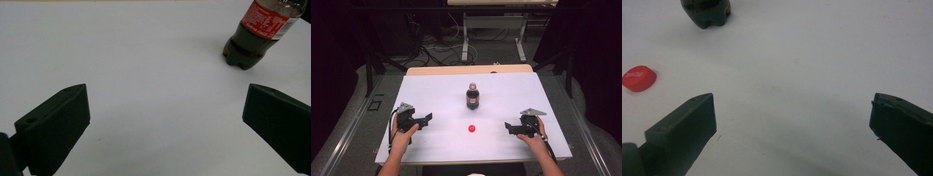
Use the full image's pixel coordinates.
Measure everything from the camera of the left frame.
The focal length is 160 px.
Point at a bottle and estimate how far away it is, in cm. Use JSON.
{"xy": [256, 35], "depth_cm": 22.6}
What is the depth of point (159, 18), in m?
0.328
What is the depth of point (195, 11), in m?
0.382
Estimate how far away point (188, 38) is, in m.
0.302
